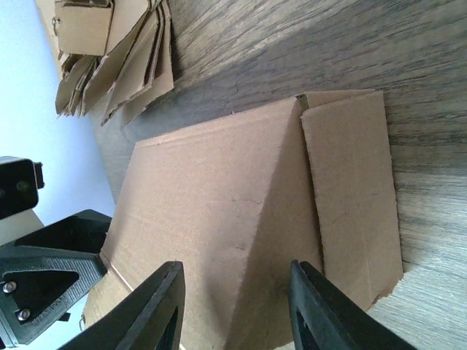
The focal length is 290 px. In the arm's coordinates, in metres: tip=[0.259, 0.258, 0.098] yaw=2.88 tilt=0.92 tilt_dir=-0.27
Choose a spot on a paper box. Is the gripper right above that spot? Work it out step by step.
Paper box: pixel (238, 195)
Where the gripper would land: (236, 277)
Offset right in the picture ≈ -0.011 m
Offset up in the picture ≈ 0.023 m
Picture right, in the arm's axes = (cos(yaw), sin(yaw)) = (cos(2.88), sin(2.88)) = (-0.966, 0.259)
Picture up, in the arm's axes = (-sin(yaw), cos(yaw)) = (-0.259, -0.966)
Move = offset right × picture right + offset up × picture up = -0.011 × (-0.966, 0.259) + 0.023 × (-0.259, -0.966) = (0.005, -0.025) m
Target = tip + move = (0.259, 0.258) + (0.005, -0.025) = (0.264, 0.233) m
Distance to move = √(0.005² + (-0.025)²) = 0.025 m
Lined up (within 0.02 m)? 0.025 ≥ 0.02, so no
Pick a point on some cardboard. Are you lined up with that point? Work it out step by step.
Cardboard: pixel (82, 22)
Where the gripper would land: (236, 277)
Offset right in the picture ≈ -0.318 m
Offset up in the picture ≈ 0.095 m
Picture right, in the arm's axes = (cos(yaw), sin(yaw)) = (cos(2.88), sin(2.88)) = (-0.966, 0.259)
Picture up, in the arm's axes = (-sin(yaw), cos(yaw)) = (-0.259, -0.966)
Move = offset right × picture right + offset up × picture up = -0.318 × (-0.966, 0.259) + 0.095 × (-0.259, -0.966) = (0.283, -0.174) m
Target = tip + move = (0.259, 0.258) + (0.283, -0.174) = (0.542, 0.084) m
Distance to move = √(0.283² + (-0.174)²) = 0.332 m
Lined up (within 0.02 m)? 0.332 ≥ 0.02, so no
